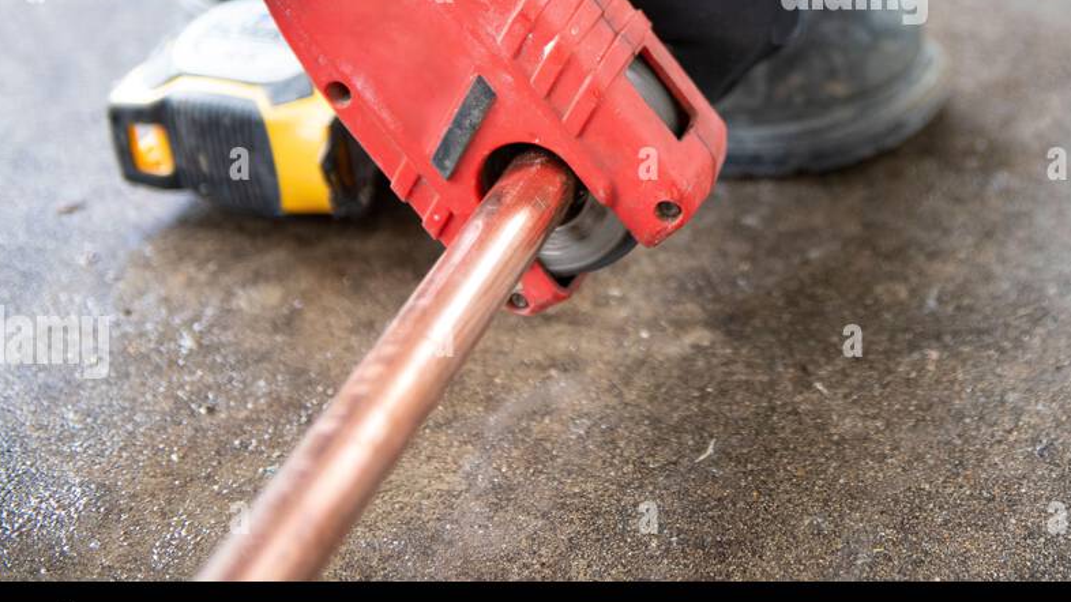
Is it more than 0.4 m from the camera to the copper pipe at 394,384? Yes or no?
Yes
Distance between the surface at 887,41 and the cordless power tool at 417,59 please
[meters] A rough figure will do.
The distance is about 0.27 m.
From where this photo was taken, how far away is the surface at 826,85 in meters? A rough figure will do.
It's roughly 1.01 m from the lens.
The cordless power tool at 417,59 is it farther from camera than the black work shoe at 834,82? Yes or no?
No
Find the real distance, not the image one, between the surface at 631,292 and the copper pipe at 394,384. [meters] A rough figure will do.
Around 0.24 m, point to point.
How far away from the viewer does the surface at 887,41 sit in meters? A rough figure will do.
I'd estimate 1.02 m.
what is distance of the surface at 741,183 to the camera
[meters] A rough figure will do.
Approximately 1.02 m.
